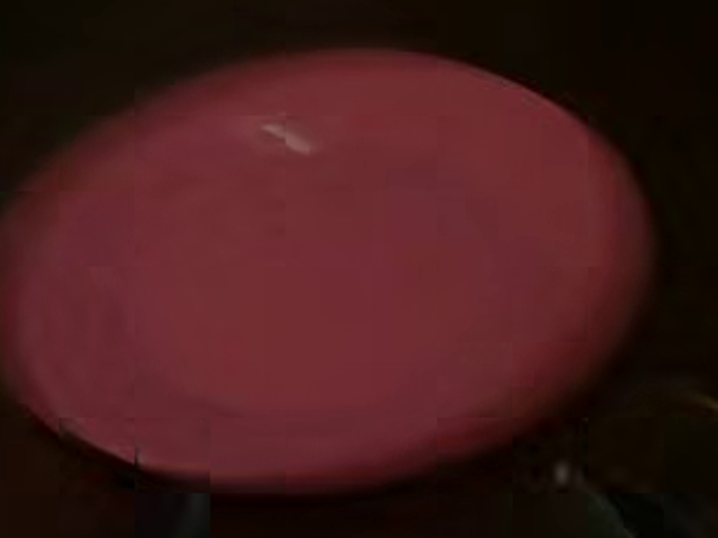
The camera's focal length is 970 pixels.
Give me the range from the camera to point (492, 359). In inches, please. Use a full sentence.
Point (492, 359) appears at a camera distance of 11.6in.
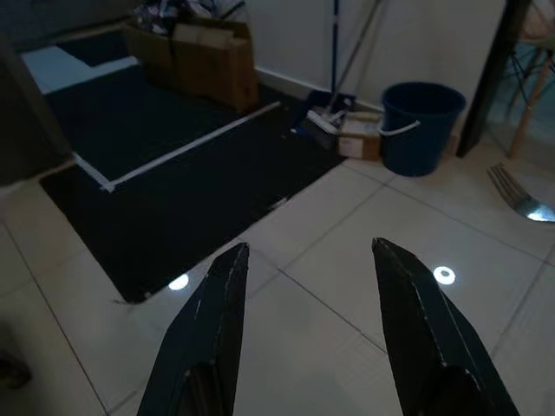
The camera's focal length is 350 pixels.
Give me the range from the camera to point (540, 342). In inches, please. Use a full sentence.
Point (540, 342) appears at a camera distance of 34.6in.
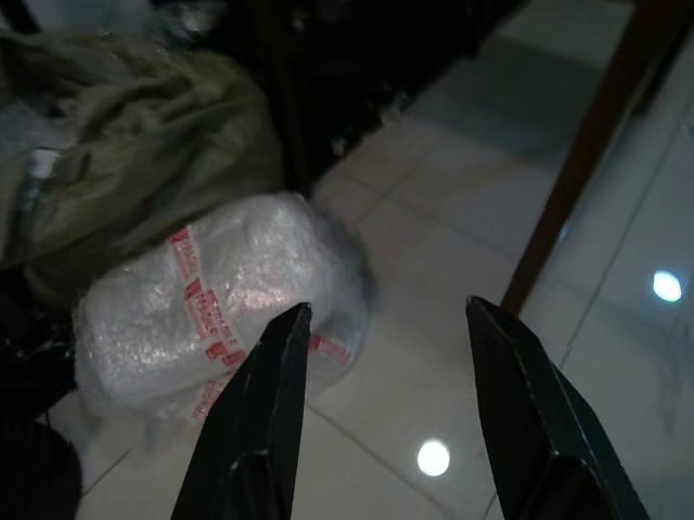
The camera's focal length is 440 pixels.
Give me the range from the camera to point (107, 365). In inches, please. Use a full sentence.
Point (107, 365) appears at a camera distance of 26.0in.
